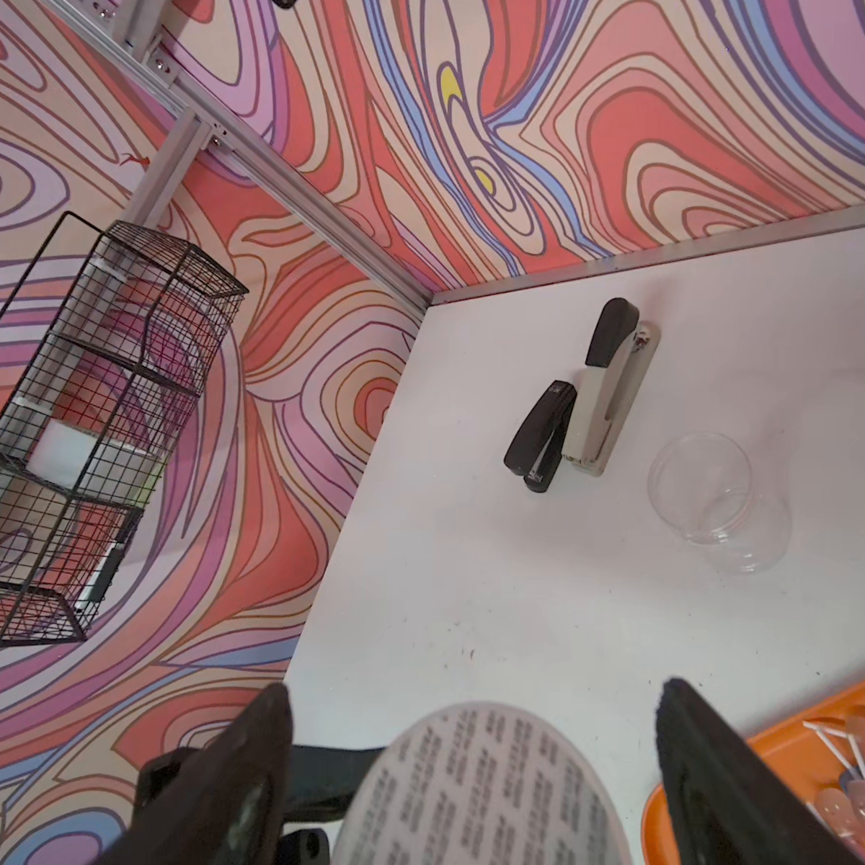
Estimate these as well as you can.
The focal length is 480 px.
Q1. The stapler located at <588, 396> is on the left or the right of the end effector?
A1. right

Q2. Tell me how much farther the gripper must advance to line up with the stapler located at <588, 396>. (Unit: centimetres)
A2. about 35.5 centimetres

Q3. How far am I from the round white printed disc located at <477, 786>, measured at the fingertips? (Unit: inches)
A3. about 0.5 inches

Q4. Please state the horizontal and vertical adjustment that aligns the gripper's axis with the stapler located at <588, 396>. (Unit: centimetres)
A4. 9.8 centimetres right / 8.5 centimetres down

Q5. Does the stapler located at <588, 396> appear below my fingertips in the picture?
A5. no

